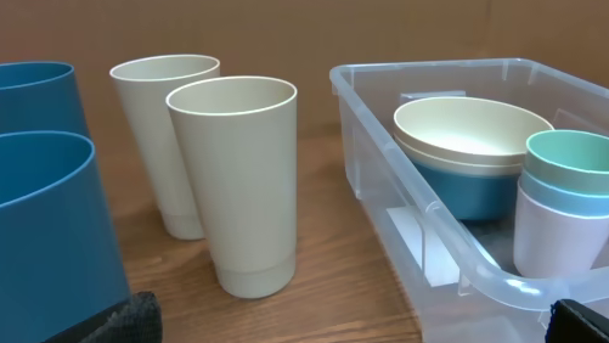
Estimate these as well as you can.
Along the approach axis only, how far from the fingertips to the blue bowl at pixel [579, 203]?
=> Approx. 16.8 cm.
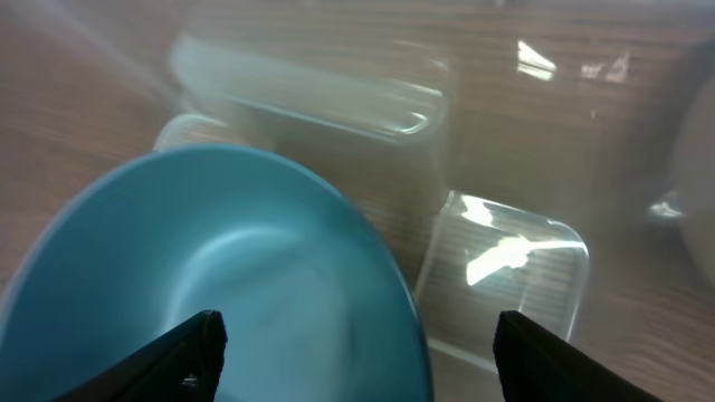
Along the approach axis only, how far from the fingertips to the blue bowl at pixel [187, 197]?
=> Approx. 6.8 cm.
